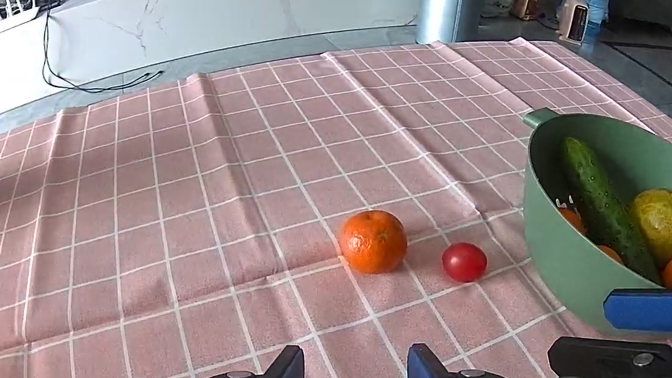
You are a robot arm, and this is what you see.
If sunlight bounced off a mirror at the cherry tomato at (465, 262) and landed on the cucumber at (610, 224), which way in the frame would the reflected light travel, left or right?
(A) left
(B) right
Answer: (B) right
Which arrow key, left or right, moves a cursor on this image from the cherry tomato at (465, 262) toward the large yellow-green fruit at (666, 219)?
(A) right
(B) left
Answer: (A) right
